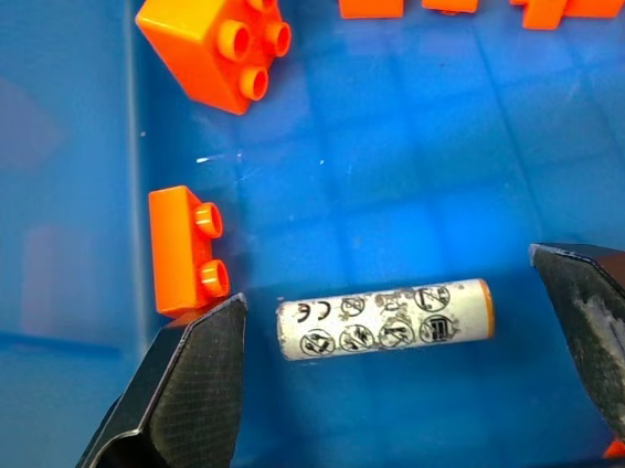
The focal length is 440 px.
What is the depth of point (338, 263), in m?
0.111
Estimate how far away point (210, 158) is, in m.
0.120
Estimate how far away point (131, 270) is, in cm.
10.9
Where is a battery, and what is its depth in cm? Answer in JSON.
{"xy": [443, 314], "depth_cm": 9.4}
